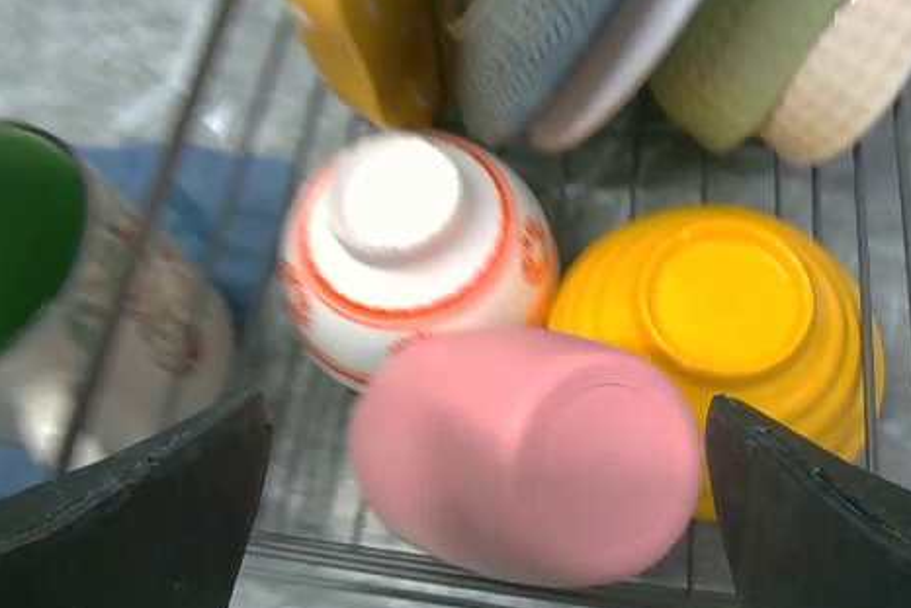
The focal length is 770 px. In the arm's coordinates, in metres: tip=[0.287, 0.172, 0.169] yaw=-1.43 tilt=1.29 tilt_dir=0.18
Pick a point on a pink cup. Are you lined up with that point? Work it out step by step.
Pink cup: at (530, 456)
Where the gripper would land, going straight down: (508, 462)
Offset right in the picture ≈ 0.005 m
Offset up in the picture ≈ 0.002 m
Picture right, in the arm's axes = (cos(yaw), sin(yaw)) = (cos(-1.43), sin(-1.43)) = (0.140, -0.990)
Picture up, in the arm's axes = (-sin(yaw), cos(yaw)) = (0.990, 0.140)
Move = offset right × picture right + offset up × picture up = 0.005 × (0.140, -0.990) + 0.002 × (0.990, 0.140) = (0.003, -0.005) m
Target = tip + move = (0.287, 0.172) + (0.003, -0.005) = (0.290, 0.167) m
Length of the move = √(0.003² + (-0.005)²) = 0.006 m
Lined up (within 0.02 m)? 0.006 < 0.02, so yes
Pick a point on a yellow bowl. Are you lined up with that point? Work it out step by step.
Yellow bowl: at (722, 296)
Where the gripper would land, going straight down: (508, 462)
Offset right in the picture ≈ 0.064 m
Offset up in the picture ≈ 0.067 m
Picture right, in the arm's axes = (cos(yaw), sin(yaw)) = (cos(-1.43), sin(-1.43)) = (0.140, -0.990)
Picture up, in the arm's axes = (-sin(yaw), cos(yaw)) = (0.990, 0.140)
Move = offset right × picture right + offset up × picture up = 0.064 × (0.140, -0.990) + 0.067 × (0.990, 0.140) = (0.075, -0.054) m
Target = tip + move = (0.287, 0.172) + (0.075, -0.054) = (0.362, 0.118) m
Length of the move = √(0.075² + (-0.054)²) = 0.092 m
Lined up (within 0.02 m)? 0.092 ≥ 0.02, so no
